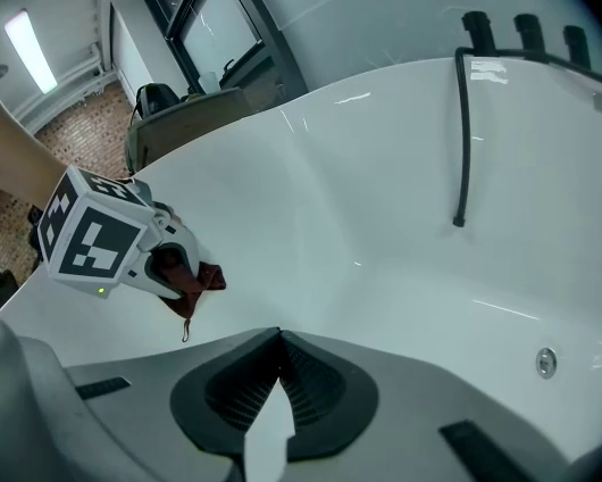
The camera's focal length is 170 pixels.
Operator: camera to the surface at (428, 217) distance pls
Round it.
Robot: 30cm or so.
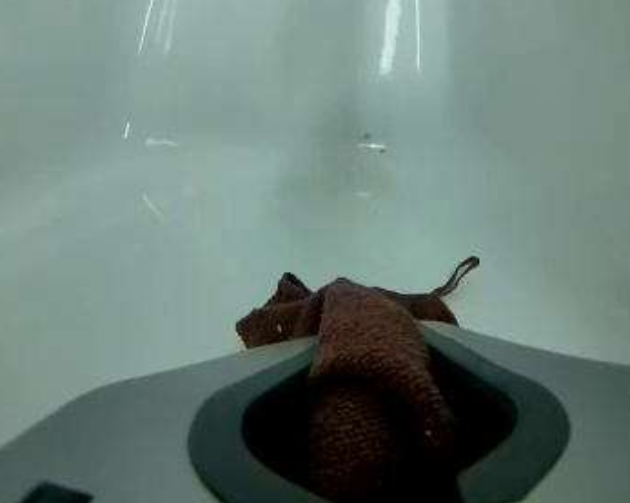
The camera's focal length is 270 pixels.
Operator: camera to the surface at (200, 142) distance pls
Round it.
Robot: 30cm or so.
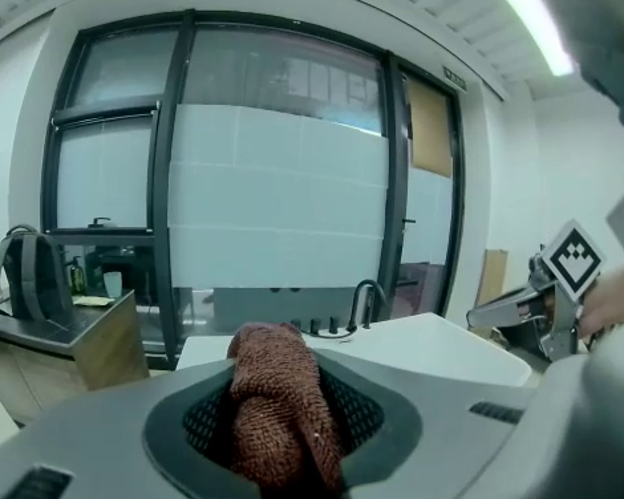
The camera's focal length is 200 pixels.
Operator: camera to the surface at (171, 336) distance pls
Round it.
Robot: 100cm or so.
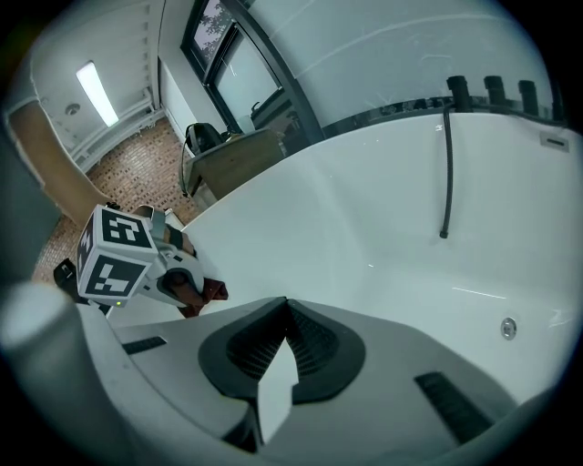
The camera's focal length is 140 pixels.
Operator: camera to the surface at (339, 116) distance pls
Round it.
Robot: 66cm or so.
